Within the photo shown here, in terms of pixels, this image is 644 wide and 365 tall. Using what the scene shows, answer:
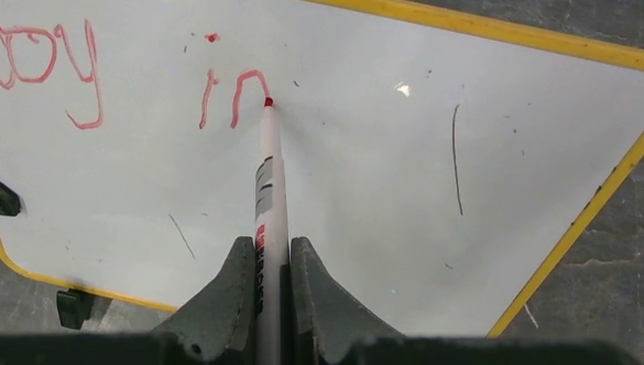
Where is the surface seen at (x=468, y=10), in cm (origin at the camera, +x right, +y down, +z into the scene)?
(10.5, -12.5, 35.6)

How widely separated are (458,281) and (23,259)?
254 millimetres

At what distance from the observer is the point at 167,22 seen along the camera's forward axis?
0.569 feet

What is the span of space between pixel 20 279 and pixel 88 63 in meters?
0.198

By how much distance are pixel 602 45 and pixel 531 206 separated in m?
0.071

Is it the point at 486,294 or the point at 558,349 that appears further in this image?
the point at 486,294

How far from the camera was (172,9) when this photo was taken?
0.170m

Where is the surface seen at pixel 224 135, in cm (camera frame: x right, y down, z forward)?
(-4.3, -2.0, 20.3)

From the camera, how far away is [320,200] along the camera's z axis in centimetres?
22.0

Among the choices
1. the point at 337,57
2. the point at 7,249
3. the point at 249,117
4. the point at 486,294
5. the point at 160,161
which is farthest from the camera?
the point at 7,249

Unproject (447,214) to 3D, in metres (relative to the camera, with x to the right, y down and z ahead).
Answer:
(0.055, 0.014, 0.217)

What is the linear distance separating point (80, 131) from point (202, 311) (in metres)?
0.161

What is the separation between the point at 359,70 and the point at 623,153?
0.104 meters

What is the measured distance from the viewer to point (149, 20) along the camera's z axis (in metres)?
0.174

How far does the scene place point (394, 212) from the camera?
0.220 metres

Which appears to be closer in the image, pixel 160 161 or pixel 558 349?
pixel 558 349

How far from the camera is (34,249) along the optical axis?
0.269m

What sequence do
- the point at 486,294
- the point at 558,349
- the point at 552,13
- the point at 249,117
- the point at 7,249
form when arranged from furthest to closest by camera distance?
the point at 552,13, the point at 7,249, the point at 486,294, the point at 249,117, the point at 558,349

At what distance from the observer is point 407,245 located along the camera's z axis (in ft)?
0.759

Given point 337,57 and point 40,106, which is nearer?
point 337,57

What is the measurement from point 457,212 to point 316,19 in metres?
0.105

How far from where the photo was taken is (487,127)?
7.38 inches

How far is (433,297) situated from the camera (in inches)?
9.95
